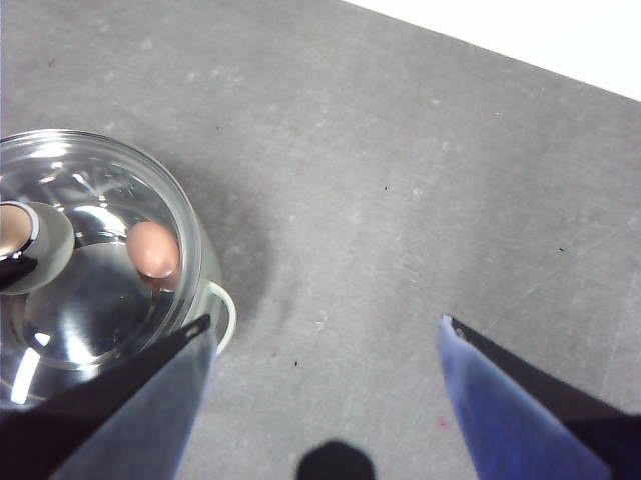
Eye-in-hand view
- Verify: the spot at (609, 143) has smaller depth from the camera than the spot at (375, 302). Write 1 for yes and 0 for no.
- 0
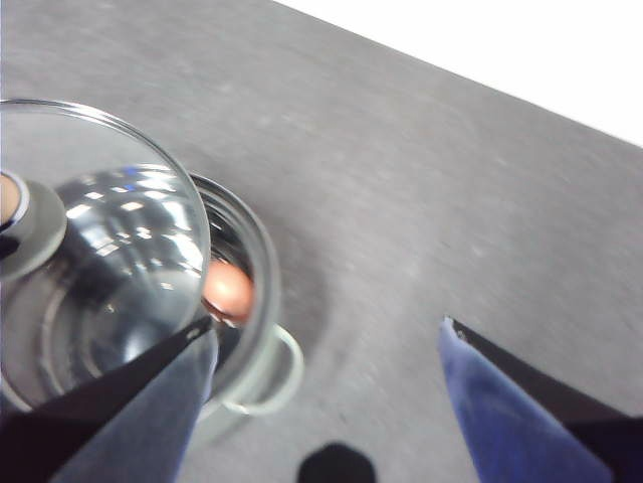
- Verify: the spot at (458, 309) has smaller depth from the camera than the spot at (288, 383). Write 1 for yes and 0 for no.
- 0
